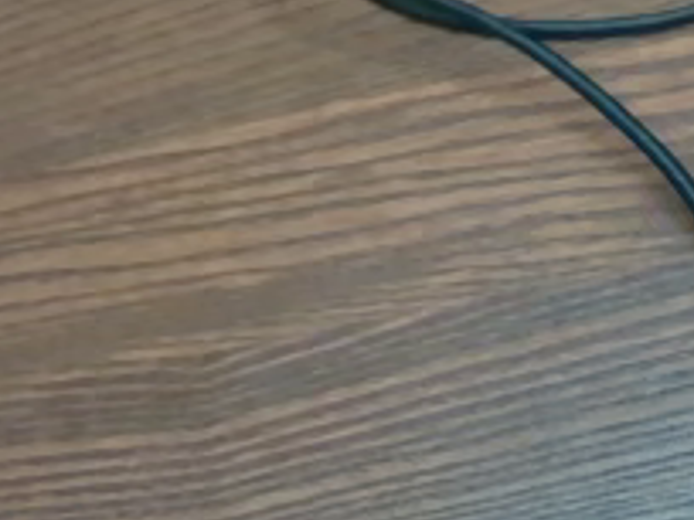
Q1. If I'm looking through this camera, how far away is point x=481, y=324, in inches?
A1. Around 9.8 inches

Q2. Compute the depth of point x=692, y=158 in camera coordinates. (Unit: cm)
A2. Around 25.2 centimetres

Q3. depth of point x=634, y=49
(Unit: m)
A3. Around 0.277 metres

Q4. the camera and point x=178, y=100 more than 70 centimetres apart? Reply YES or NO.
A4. NO

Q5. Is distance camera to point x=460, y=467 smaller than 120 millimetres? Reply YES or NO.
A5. NO

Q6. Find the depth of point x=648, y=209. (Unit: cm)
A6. Around 24.9 centimetres

